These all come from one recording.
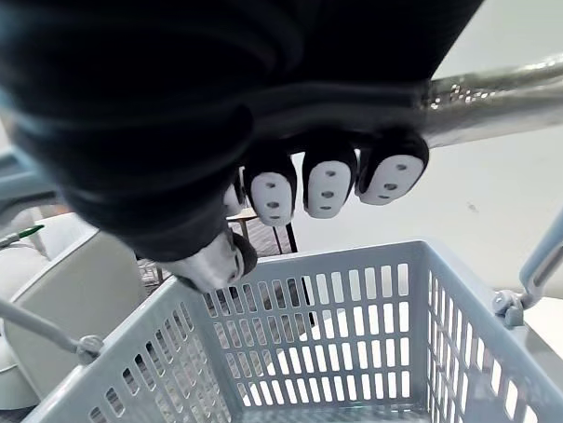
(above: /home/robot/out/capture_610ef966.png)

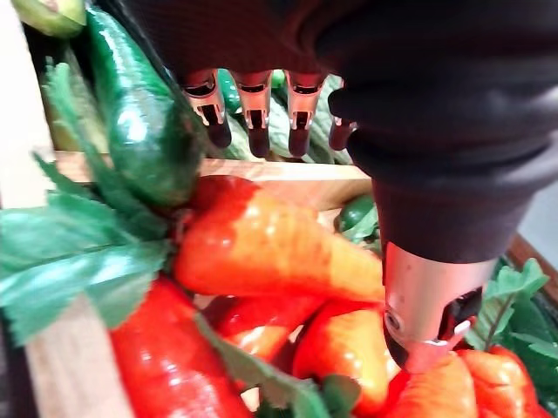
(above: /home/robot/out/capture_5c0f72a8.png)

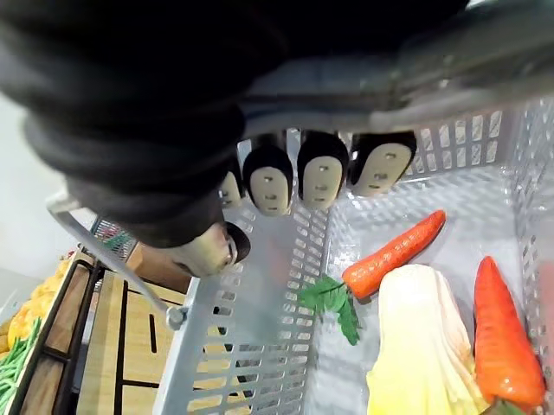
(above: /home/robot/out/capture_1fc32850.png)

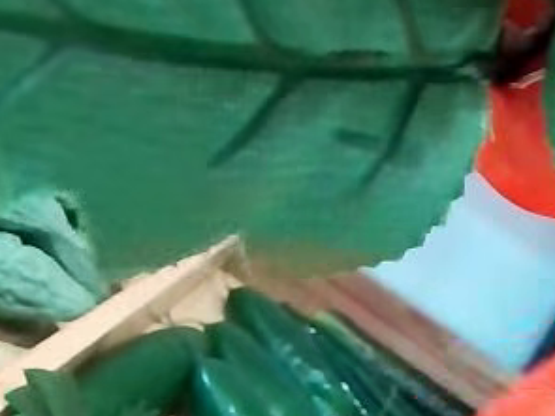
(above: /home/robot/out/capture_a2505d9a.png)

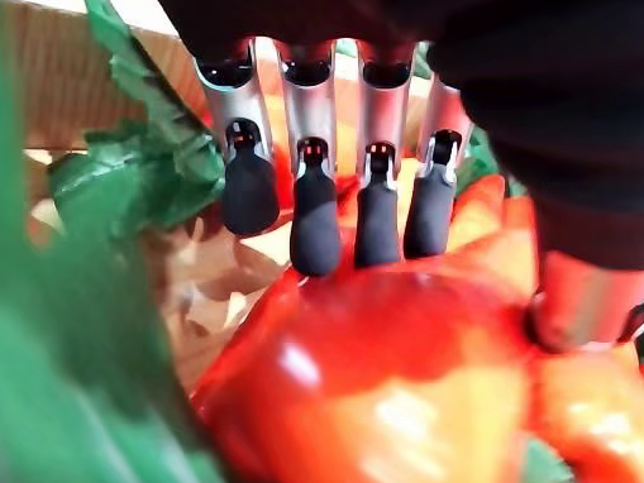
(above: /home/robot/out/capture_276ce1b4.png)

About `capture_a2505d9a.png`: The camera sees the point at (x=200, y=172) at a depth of 8 cm.
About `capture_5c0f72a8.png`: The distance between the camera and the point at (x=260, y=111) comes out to 15 cm.
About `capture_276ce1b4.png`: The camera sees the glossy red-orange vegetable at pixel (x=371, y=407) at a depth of 7 cm.
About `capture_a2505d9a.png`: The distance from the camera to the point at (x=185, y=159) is 8 cm.
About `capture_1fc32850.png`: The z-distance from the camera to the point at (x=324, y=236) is 32 cm.
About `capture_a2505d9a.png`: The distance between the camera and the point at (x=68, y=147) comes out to 8 cm.
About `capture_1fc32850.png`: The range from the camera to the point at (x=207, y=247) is 9 cm.
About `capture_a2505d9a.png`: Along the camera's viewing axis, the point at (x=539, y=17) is 6 cm out.
